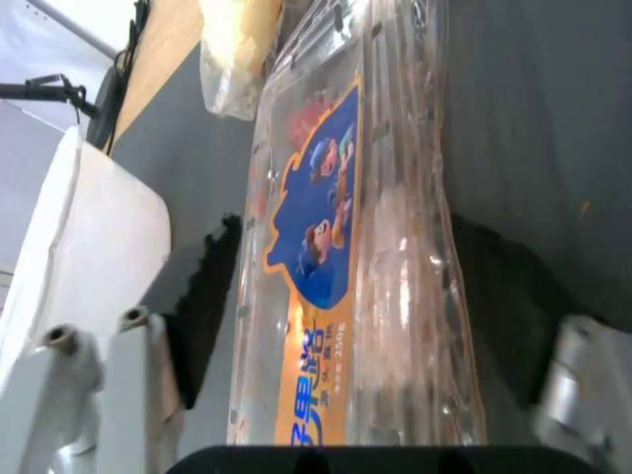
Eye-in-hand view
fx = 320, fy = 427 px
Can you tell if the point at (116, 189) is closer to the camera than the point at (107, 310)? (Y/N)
N
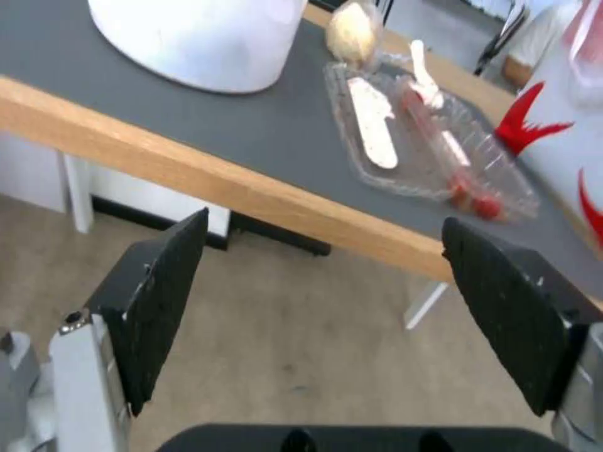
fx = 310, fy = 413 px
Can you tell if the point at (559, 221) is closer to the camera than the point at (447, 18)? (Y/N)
Y
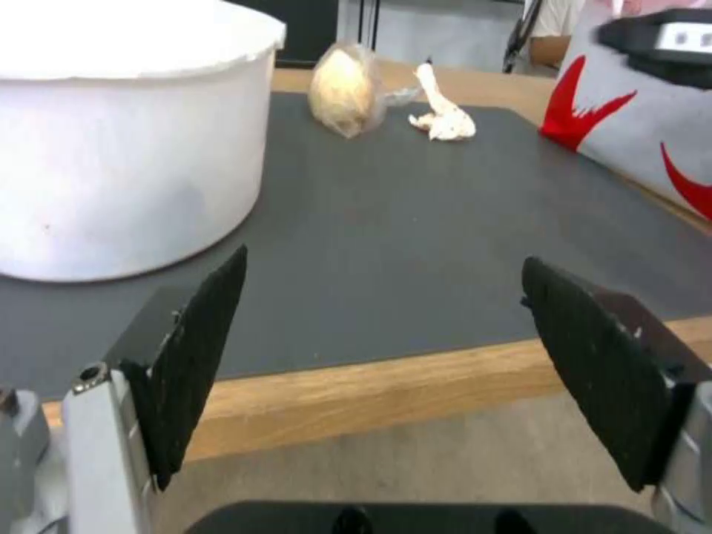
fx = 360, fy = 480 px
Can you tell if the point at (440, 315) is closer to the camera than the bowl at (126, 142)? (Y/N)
N
